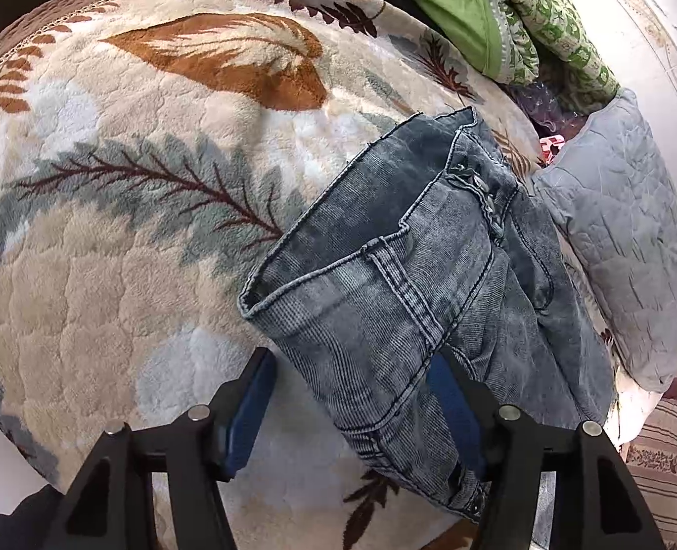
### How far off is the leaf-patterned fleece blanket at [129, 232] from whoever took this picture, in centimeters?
10.3 cm

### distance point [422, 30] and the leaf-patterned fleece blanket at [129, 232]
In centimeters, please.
39.6 cm

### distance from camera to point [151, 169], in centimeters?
11.2 cm

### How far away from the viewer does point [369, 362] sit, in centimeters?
11.7 cm

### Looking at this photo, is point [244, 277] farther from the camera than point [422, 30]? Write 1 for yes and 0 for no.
0

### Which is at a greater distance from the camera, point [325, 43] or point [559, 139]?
point [559, 139]

